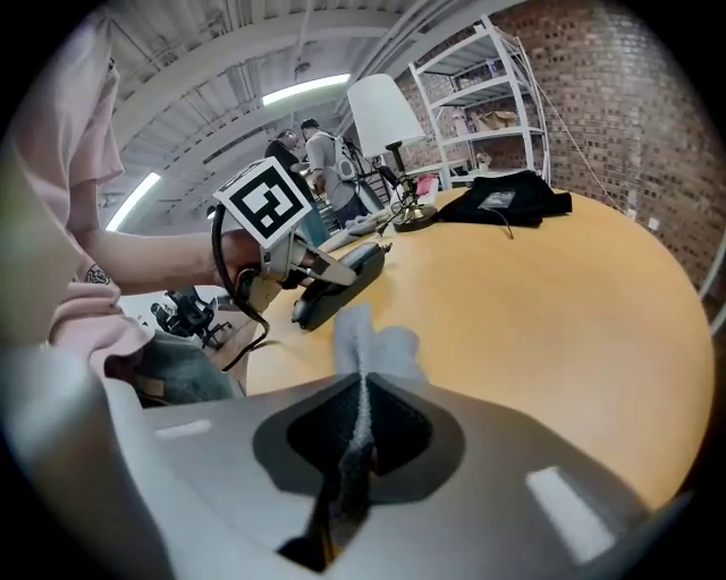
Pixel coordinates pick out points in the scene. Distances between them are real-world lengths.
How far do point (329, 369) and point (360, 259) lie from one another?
166 millimetres

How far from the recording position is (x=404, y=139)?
0.288 m

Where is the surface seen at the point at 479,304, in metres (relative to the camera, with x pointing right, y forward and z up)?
(0.136, 0.181, -0.015)

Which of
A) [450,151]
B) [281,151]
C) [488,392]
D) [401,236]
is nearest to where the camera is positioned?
[488,392]

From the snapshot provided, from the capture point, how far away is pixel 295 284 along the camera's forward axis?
242 millimetres

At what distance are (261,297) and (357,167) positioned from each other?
59.70 inches

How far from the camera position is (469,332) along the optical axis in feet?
0.527

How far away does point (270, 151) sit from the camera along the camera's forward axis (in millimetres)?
1097

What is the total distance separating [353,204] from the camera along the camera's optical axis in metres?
1.387

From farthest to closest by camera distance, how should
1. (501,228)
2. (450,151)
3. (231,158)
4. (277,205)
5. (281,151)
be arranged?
(231,158) → (450,151) → (281,151) → (501,228) → (277,205)

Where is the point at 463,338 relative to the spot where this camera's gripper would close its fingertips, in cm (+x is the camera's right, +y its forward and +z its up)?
(10.7, 5.1, 0.6)

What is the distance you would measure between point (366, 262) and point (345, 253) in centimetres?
21.8

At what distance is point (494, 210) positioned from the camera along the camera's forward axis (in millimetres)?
311

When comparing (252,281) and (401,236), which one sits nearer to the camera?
(252,281)

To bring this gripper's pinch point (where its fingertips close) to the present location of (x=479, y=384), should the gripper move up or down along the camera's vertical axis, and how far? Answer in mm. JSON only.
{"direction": "down", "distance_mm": 25}

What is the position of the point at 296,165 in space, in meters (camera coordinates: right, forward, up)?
(-0.574, 1.174, 1.055)

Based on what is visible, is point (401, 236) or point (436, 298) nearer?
point (436, 298)

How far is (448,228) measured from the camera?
360 mm

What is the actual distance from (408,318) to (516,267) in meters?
0.175

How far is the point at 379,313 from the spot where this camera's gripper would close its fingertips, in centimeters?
12.9

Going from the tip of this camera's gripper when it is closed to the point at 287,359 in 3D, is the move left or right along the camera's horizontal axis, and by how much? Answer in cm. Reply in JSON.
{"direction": "left", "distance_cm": 10.1}

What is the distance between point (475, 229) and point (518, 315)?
0.240m

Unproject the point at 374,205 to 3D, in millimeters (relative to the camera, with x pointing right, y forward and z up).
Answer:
(84, 1405, 764)

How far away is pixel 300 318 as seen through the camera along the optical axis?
0.230m

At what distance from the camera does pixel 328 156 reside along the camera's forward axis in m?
1.129

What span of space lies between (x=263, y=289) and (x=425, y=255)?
0.271 metres

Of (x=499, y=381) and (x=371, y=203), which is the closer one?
(x=499, y=381)
